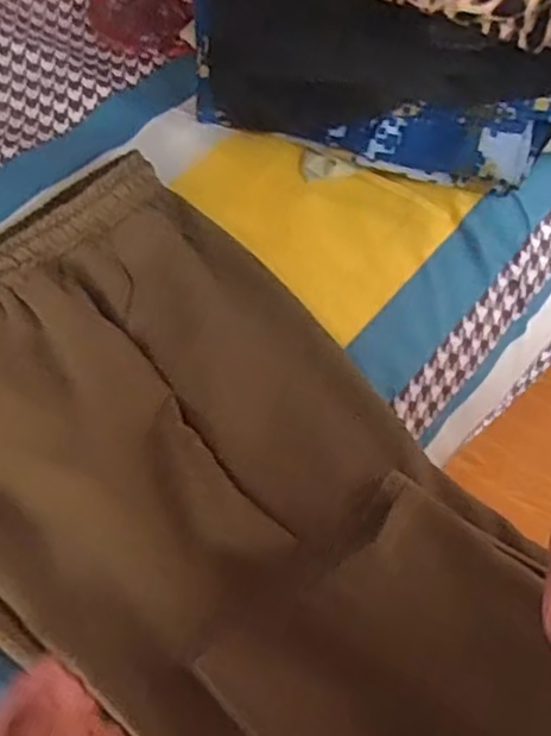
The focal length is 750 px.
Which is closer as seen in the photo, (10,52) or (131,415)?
(131,415)

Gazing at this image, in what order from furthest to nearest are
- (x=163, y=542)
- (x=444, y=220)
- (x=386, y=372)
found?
(x=444, y=220), (x=386, y=372), (x=163, y=542)

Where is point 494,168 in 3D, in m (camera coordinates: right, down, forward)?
(0.193, -0.175, 0.639)

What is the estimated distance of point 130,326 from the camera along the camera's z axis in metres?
0.60

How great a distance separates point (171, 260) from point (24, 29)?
1.297 feet

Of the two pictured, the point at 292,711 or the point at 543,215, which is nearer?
the point at 292,711

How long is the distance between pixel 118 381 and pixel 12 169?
280 millimetres

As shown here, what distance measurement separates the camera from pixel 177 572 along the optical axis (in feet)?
1.63

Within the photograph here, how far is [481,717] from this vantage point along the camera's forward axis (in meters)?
0.43

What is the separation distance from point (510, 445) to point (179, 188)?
66.7 centimetres

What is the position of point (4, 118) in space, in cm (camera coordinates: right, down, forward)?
(-27.4, -25.4, 76.8)

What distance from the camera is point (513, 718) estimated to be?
430 millimetres

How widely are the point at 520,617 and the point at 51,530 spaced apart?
30.9 centimetres

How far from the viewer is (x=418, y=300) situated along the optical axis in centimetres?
64.8

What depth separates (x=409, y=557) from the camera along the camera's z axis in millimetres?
473

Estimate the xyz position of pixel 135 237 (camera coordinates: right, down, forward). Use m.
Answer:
(-0.118, -0.112, 0.641)

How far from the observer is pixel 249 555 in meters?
0.50

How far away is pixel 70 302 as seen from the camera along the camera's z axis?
24.09 inches

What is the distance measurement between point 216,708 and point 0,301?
35.5 centimetres

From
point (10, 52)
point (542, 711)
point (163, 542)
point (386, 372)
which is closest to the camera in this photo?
point (542, 711)

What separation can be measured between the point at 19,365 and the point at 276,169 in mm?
298

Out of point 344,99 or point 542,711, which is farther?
point 344,99

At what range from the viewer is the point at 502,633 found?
17.71 inches
